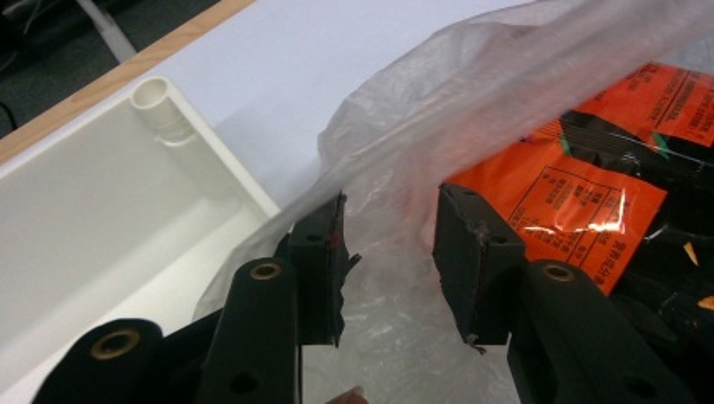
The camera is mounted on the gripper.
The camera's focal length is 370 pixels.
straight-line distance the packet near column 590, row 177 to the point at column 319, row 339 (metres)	0.119
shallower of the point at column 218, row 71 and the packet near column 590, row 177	packet near column 590, row 177
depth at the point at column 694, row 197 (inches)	4.1
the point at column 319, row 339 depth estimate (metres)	0.080
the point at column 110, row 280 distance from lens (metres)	0.205
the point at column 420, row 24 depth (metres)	0.271
